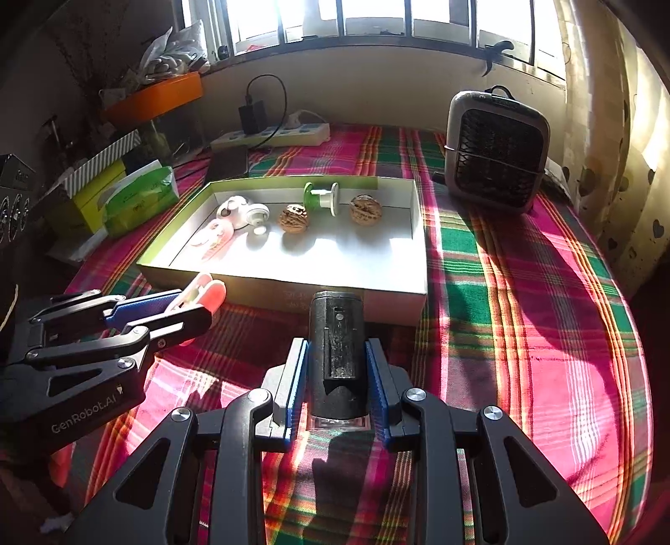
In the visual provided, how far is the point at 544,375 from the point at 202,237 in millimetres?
312

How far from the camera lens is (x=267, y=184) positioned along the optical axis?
0.881 feet

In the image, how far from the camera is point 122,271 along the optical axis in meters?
0.242

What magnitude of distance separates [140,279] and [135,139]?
38.5 cm

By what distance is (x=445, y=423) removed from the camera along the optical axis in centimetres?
6.4

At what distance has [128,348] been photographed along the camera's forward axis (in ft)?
0.271

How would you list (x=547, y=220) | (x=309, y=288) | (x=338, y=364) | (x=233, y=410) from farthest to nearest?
(x=547, y=220) > (x=309, y=288) > (x=338, y=364) > (x=233, y=410)

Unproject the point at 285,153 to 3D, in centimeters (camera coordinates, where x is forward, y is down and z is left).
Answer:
(40.3, -22.1, 8.2)

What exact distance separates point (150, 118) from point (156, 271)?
46.1 cm

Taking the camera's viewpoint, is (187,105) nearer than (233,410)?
No

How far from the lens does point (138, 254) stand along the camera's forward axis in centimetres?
25.9

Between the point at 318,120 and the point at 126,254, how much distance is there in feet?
1.493

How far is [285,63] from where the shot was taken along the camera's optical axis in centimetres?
41.6

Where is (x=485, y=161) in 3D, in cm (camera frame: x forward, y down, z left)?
(21.8, -12.7, -16.2)

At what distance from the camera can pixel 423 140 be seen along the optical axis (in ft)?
1.387

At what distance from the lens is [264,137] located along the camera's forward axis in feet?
1.398

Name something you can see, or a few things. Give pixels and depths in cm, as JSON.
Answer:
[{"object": "white-pink clip", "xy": [201, 293], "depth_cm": 14.2}, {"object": "black cylinder", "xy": [336, 352], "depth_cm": 10.7}, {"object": "grey fan heater", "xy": [496, 152], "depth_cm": 20.5}, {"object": "shallow green-sided box", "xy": [268, 295], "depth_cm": 17.1}]

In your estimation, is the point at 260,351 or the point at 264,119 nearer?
the point at 260,351
